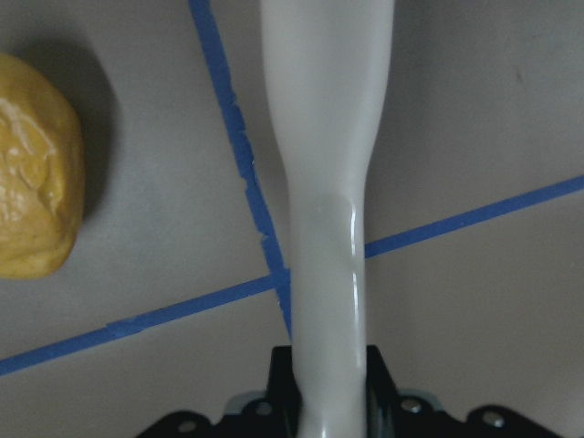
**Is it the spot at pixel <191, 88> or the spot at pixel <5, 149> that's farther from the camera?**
Farther: the spot at pixel <191, 88>

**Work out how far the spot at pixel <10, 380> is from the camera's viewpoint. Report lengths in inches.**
9.4 inches or so.

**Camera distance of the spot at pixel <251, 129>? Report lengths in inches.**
Around 8.5 inches.

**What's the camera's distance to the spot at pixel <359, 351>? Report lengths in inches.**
The camera is 5.1 inches from the spot at pixel <359, 351>.

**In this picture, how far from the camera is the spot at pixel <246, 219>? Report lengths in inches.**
Close to 9.2 inches.

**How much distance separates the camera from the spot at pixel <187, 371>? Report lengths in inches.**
It's about 10.2 inches away.

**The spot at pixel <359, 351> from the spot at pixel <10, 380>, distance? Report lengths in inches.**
The distance is about 8.6 inches.

